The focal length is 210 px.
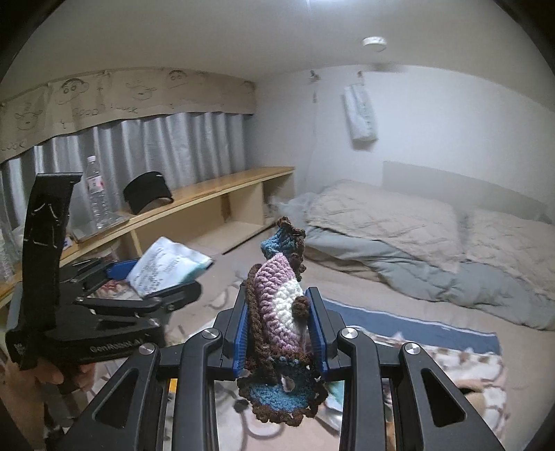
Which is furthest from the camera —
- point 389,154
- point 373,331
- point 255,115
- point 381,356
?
point 255,115

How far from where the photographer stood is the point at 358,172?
43.07 inches

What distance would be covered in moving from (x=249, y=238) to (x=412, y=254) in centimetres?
76.8

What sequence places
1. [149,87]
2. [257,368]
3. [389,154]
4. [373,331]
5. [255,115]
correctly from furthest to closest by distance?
[255,115] → [389,154] → [149,87] → [373,331] → [257,368]

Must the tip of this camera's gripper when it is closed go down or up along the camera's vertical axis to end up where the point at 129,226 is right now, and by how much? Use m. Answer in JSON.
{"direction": "up", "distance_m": 0.073}

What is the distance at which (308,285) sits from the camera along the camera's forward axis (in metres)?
0.760

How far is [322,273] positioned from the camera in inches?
32.51

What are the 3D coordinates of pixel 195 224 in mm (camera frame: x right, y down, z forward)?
(-442, -74, 1063)

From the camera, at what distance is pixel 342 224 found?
82.4 cm

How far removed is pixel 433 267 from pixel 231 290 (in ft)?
2.364

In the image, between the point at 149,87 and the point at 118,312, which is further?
the point at 149,87

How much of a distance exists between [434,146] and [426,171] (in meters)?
0.144

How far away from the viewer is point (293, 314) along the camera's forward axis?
10.5 centimetres

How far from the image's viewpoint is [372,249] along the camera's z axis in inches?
28.89

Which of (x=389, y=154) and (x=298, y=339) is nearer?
(x=298, y=339)

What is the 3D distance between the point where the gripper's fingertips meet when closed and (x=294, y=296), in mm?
20

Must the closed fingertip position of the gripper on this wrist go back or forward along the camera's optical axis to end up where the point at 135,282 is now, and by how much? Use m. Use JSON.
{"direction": "forward", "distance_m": 0.034}

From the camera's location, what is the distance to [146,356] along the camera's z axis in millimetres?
61

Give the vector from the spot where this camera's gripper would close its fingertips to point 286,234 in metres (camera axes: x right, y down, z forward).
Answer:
(0.003, -0.039, 0.005)

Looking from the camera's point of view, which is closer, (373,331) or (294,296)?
(294,296)

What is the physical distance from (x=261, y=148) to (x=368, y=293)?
1.135 m

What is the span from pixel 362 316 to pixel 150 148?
3.601 ft

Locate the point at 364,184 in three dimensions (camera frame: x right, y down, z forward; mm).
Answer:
(420, -268, 985)

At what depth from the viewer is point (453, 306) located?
21.59 inches

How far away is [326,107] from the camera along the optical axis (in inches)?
40.33

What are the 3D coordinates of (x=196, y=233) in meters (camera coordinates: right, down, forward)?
(-0.442, -0.027, 1.078)

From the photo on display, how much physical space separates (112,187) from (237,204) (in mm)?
698
